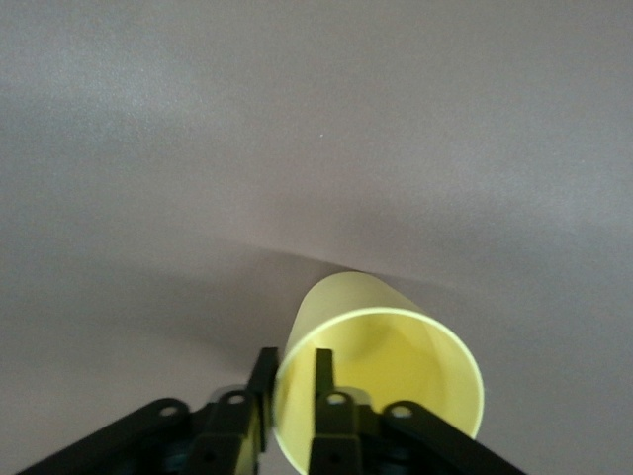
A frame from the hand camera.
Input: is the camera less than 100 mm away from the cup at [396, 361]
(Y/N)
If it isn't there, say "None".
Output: N
